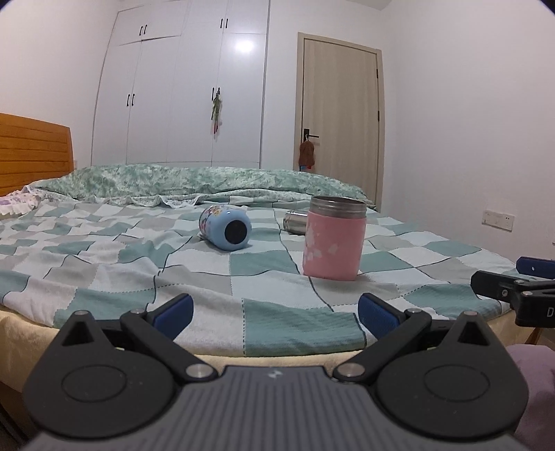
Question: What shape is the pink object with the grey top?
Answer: Roughly a cylinder

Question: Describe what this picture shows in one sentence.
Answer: A black gripper reaches toward a bed with a green and white checked cover, on which a pink container and a few other small items lie, with white cupboards and a door behind.

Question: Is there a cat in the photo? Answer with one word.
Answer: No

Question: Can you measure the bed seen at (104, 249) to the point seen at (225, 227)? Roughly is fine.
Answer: 23 centimetres

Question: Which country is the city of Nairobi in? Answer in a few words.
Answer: Kenya

